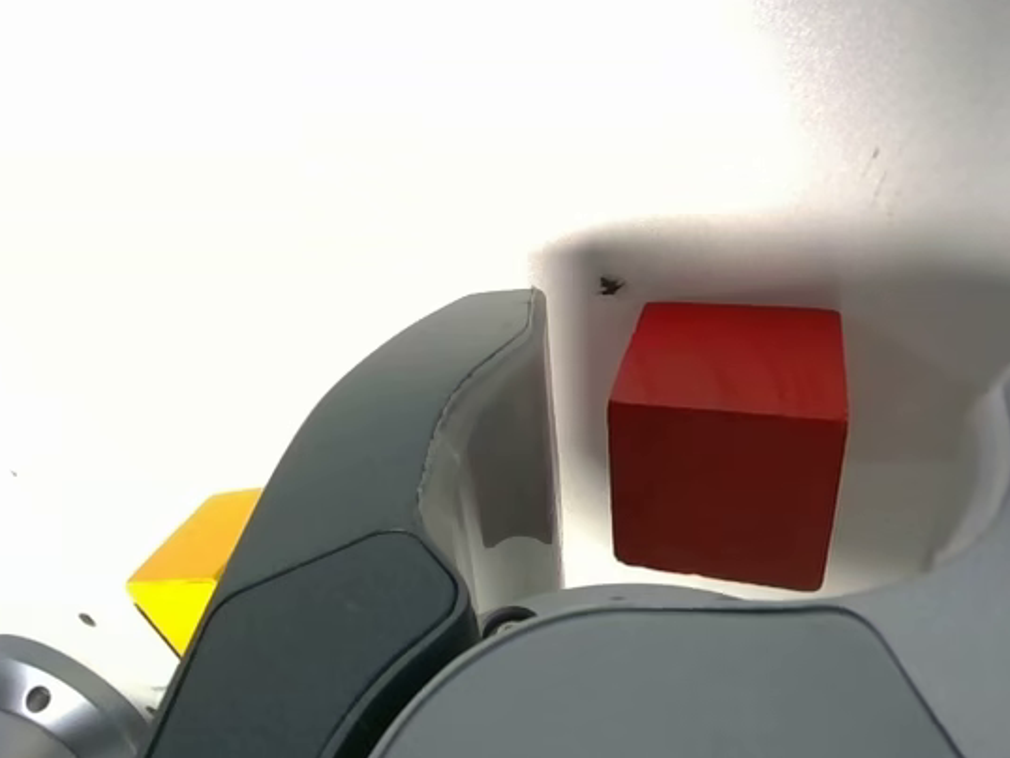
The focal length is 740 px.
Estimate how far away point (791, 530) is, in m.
0.125
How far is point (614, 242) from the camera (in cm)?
15.5
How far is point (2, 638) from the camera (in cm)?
36.0
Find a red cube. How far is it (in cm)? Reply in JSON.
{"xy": [731, 441], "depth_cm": 12.1}
